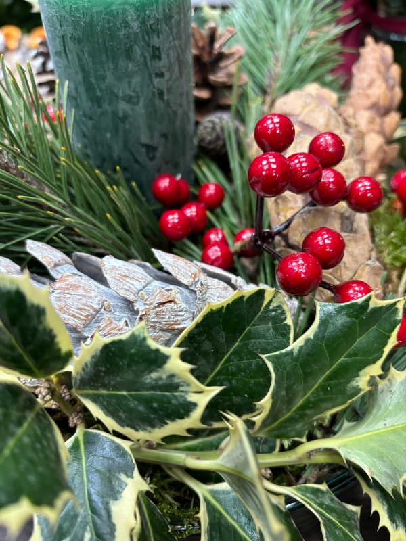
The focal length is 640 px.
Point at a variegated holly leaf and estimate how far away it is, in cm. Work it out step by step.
Position in the image: (140, 386)
Edge pixels: (75, 359), (201, 413)
Size in the image = √((201 - 75)² + (413 - 359)²) = 137 px
Physical size ≈ 4.3 cm
Depth = focal length · physical size / size in the image = 640 · 4.3 / 137 = 20.1 cm
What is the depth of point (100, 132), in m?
0.297
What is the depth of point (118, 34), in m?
0.265
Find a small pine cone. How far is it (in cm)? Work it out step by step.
Position in the image: (216, 133)
Edge pixels: (202, 149), (231, 115)
Size in the image = √((231 - 202)² + (149 - 115)²) = 45 px
Physical size ≈ 2.4 cm
Depth = focal length · physical size / size in the image = 640 · 2.4 / 45 = 34.1 cm
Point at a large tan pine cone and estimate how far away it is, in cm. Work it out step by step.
Position in the image: (337, 217)
Edge pixels: (305, 87), (344, 280)
Size in the image = √((344 - 305)² + (280 - 87)²) = 197 px
Physical size ≈ 9.0 cm
Depth = focal length · physical size / size in the image = 640 · 9.0 / 197 = 29.2 cm
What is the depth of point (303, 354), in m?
0.222
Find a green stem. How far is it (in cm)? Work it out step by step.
Position in the image: (216, 466)
Edge pixels: (135, 458), (340, 456)
Size in the image = √((340 - 135)² + (458 - 456)²) = 205 px
Physical size ≈ 7.2 cm
Depth = focal length · physical size / size in the image = 640 · 7.2 / 205 = 22.5 cm
